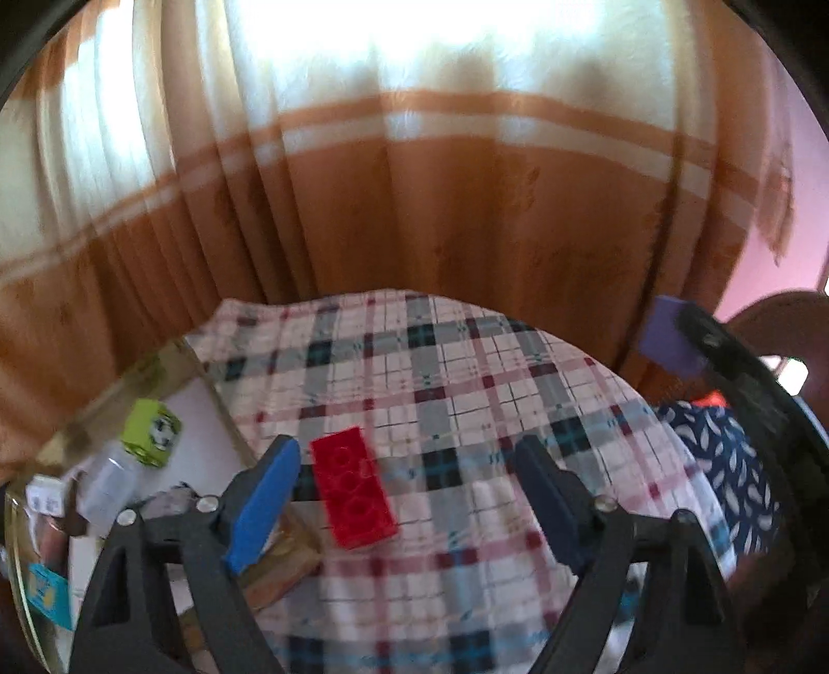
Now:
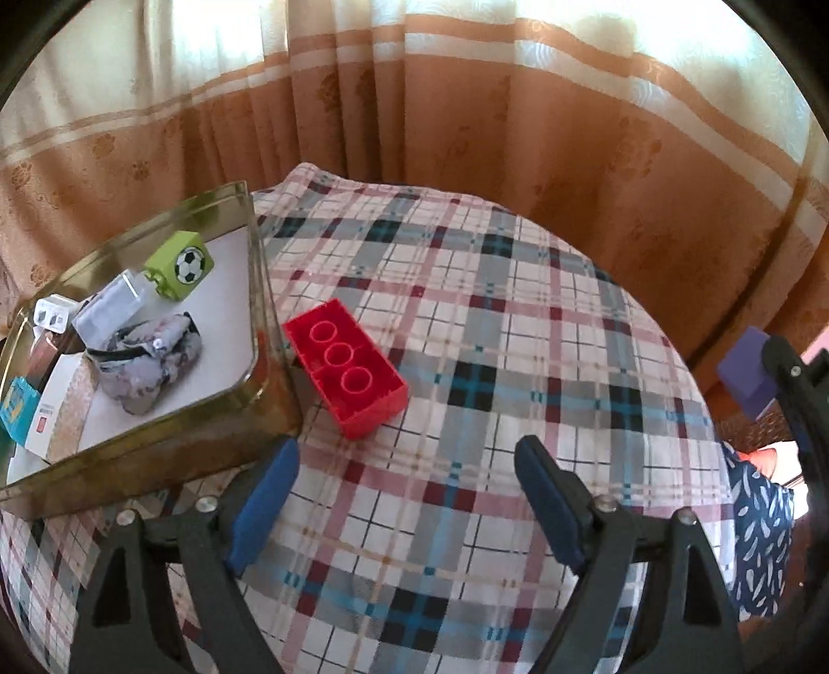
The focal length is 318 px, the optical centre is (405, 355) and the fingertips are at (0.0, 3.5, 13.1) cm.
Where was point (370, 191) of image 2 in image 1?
[294, 313]
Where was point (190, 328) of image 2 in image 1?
[193, 496]
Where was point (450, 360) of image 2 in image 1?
[416, 455]
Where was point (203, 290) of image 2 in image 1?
[186, 454]
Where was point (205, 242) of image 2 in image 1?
[164, 402]
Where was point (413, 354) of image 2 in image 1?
[385, 460]
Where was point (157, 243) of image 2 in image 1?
[122, 414]
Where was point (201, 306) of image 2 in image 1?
[189, 468]
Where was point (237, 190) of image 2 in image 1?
[177, 349]
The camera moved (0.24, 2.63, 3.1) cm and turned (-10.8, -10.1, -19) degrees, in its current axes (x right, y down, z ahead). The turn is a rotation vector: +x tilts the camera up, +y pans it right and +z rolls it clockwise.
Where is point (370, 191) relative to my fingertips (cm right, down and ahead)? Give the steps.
Same point in image 1: (294, 313)
Lens distortion: too large to triangulate
Estimated depth ≈ 24.5 cm
Right of the camera ≈ -3.0 cm
Down from the camera ≈ -14.0 cm
From the fingertips = (right, down, depth) - fingertips = (-3.0, -14.0, 24.5) - (0.0, 3.5, 13.1) = (-3.0, -17.5, 11.4) cm
Is that point where the fingertips would close? no
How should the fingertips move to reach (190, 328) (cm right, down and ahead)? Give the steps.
Same point in image 1: (193, 496)
Lens distortion: too large to triangulate
Estimated depth ≈ 14.1 cm
Right of the camera ≈ -11.5 cm
Down from the camera ≈ -1.4 cm
From the fingertips = (right, down, depth) - fingertips = (-11.5, -1.4, 14.1) - (0.0, 3.5, 13.1) = (-11.5, -4.9, 1.0) cm
Is that point where the fingertips would close? no
